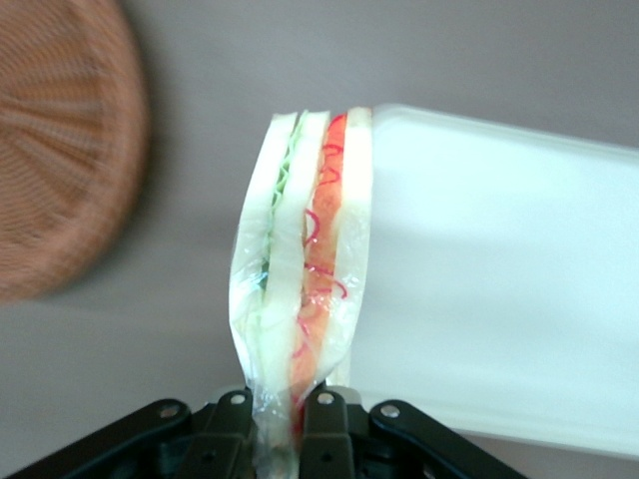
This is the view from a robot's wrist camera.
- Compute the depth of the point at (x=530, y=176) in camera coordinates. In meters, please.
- Around 0.307 m.
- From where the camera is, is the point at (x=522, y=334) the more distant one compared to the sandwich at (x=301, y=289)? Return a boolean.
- True
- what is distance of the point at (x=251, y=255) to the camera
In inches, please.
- Around 5.3 in.
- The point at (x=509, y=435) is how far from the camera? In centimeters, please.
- Around 36.7 cm.
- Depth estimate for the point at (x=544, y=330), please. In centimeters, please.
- Around 33.9 cm.
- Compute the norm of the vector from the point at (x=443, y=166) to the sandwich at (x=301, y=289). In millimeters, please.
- Around 222 mm.
